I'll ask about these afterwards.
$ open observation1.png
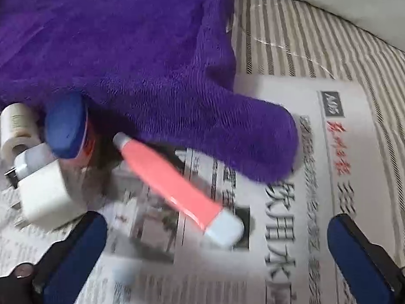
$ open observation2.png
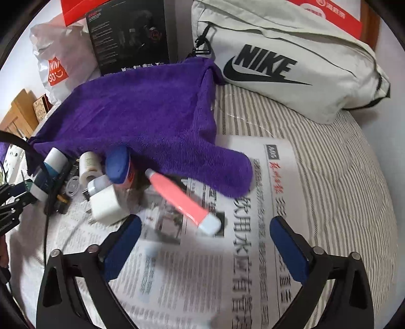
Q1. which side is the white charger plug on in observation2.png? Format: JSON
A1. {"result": "left"}

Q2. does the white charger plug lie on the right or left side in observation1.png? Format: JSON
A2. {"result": "left"}

